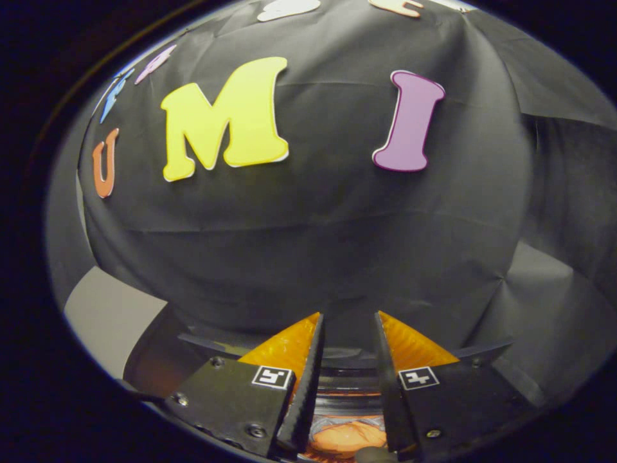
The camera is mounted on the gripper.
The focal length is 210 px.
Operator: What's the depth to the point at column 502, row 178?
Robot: 288 millimeters.
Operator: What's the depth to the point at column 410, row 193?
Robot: 352 millimeters.
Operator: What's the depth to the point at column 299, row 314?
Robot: 543 millimeters.
